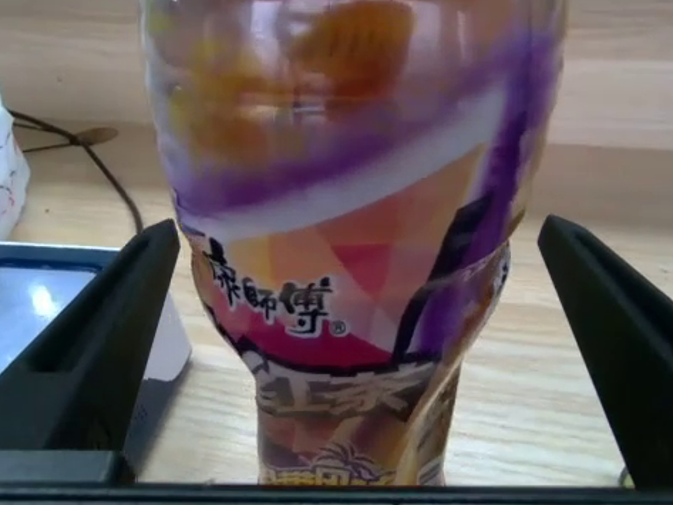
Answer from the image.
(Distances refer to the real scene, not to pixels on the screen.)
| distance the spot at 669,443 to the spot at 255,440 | 16 centimeters |
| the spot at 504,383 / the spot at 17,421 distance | 21 centimeters |
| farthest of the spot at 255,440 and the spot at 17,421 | the spot at 255,440 |
